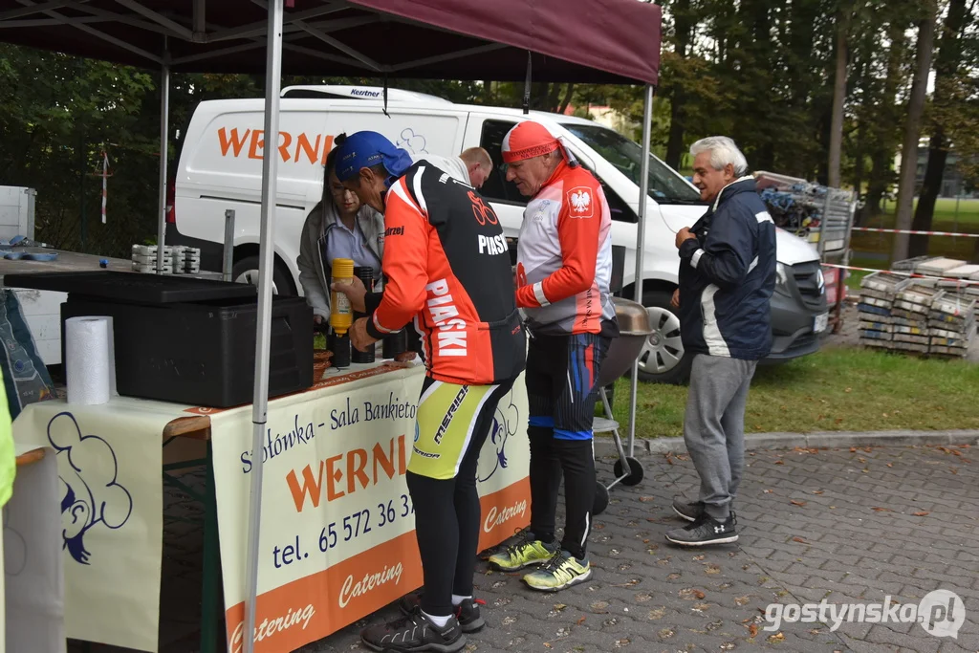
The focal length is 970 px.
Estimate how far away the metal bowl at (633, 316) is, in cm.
492.6
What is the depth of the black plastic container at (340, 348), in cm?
390.2
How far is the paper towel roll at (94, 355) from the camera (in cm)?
311.3
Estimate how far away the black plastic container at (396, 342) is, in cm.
424.6
